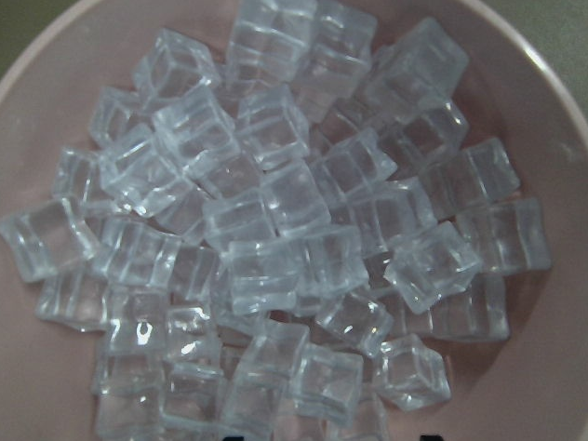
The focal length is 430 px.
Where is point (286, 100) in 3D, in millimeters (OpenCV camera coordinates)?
(-3, -45, 161)

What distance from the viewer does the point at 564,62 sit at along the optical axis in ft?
0.697

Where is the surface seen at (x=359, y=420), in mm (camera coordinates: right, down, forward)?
(26, 80, 171)

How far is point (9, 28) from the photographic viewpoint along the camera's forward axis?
0.240 m

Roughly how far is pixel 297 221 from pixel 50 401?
4.31 inches

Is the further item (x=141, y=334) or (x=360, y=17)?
(x=141, y=334)

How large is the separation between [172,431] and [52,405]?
0.044 meters

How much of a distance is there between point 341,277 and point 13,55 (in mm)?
223

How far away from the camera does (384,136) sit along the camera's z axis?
16.4 cm

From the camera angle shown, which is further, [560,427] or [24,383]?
[24,383]

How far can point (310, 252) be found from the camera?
0.161 meters

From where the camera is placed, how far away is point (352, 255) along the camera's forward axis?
162mm

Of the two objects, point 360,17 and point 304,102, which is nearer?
point 360,17

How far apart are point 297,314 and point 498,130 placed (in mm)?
101

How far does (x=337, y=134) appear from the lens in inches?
6.77

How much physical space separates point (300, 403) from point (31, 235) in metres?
0.116

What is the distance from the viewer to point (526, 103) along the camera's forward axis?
0.130 m

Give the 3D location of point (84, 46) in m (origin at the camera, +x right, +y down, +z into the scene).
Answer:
(-0.067, -0.056, 0.138)

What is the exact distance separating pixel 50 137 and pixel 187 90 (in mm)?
51

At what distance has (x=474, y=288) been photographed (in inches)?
6.31

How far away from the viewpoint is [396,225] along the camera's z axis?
16.0 cm
